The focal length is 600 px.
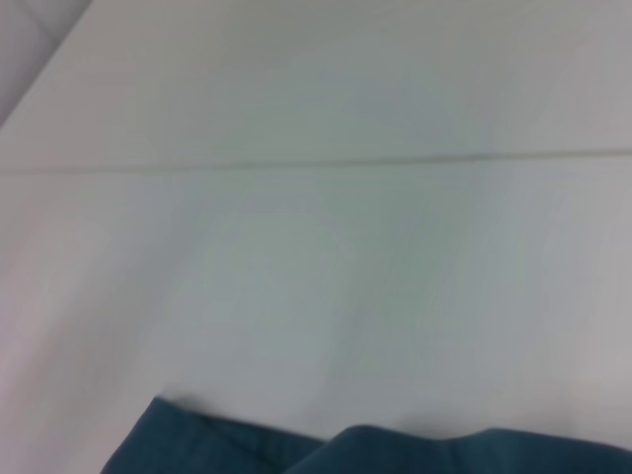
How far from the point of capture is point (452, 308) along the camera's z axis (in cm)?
29.8

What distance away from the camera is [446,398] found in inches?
10.80

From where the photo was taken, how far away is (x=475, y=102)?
14.67 inches

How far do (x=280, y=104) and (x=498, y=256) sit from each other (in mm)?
232

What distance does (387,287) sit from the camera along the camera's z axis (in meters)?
0.323

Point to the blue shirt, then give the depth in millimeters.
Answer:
[375, 453], 264 millimeters

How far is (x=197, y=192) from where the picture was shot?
0.451 metres

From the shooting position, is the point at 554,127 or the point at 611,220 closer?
the point at 611,220

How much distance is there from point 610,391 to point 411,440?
84mm

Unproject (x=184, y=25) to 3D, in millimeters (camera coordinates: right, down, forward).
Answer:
(-142, -221, 621)

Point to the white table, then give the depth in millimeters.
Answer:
(316, 248), 363 millimeters

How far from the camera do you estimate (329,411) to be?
0.976ft

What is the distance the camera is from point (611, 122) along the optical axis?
0.319 meters

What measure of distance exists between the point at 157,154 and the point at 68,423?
22.8 cm

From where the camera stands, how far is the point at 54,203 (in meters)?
0.542

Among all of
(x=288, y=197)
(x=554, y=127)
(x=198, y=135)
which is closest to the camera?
(x=554, y=127)

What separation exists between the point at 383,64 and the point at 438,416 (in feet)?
0.867

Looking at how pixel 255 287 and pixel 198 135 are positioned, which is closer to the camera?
pixel 255 287

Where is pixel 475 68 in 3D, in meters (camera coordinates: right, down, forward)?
(0.099, -0.111, 0.390)
